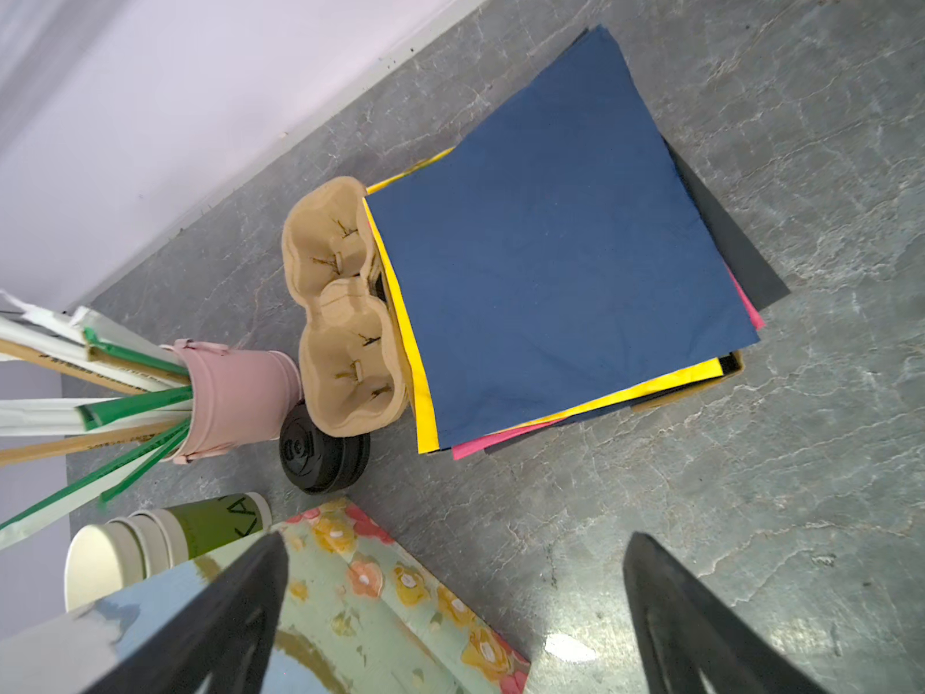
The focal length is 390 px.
Turning the picture 90 degrees clockwise into portrait, which half would hold the pink cup near (x=245, y=384), the top or bottom? top
Moving the pink cup near (x=245, y=384) away from the photo's centre by pushing: which side is the pusher on, left or right? right
